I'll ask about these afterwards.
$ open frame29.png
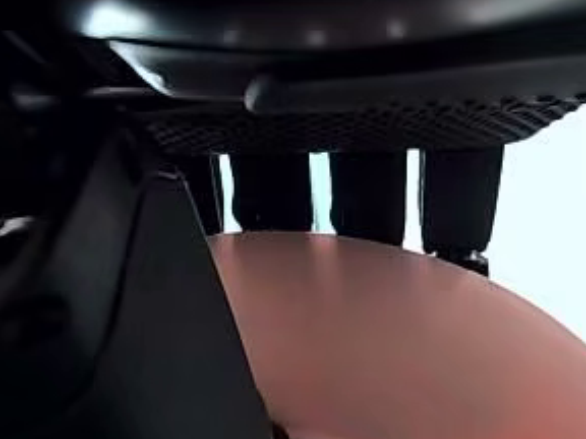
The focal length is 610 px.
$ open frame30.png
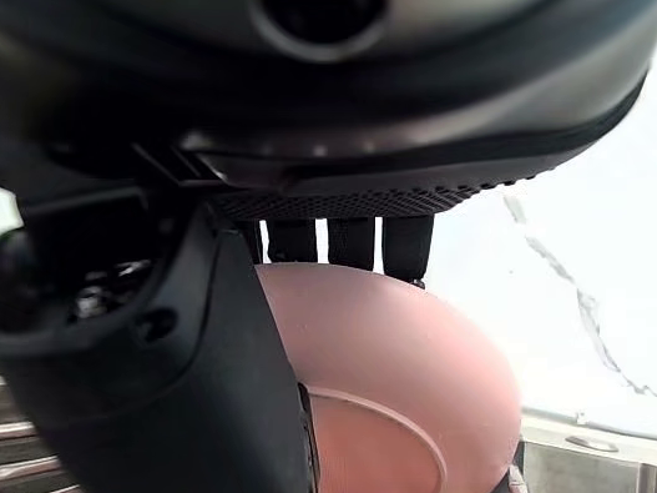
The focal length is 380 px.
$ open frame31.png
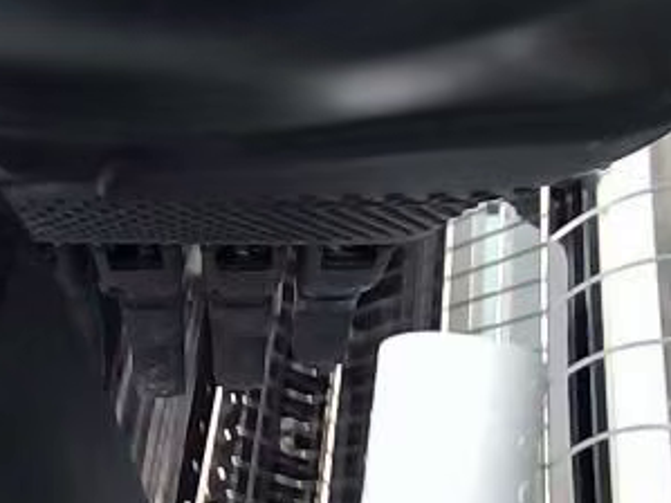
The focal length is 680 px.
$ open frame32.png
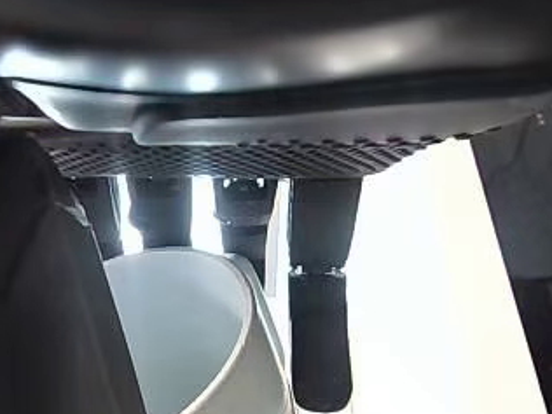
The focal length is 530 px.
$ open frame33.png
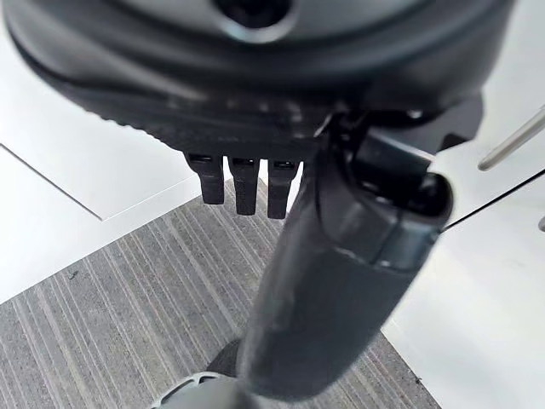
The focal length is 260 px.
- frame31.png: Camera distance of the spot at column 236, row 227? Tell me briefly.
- I'd say 94 millimetres.
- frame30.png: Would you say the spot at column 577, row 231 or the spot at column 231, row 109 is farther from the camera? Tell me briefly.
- The spot at column 577, row 231 is the more distant one.
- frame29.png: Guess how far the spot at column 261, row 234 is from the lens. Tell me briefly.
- It's roughly 115 millimetres from the lens.
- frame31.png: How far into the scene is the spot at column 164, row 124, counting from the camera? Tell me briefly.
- That's 59 millimetres.
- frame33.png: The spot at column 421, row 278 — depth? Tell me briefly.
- Approximately 395 millimetres.
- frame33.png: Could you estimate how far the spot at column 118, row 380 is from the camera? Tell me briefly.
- I'd say 550 millimetres.
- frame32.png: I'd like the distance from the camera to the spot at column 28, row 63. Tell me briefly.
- 50 millimetres, roughly.
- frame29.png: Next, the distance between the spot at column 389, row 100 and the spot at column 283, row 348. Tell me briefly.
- Just about 49 millimetres.
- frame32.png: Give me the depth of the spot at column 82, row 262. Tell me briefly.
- Maybe 61 millimetres.
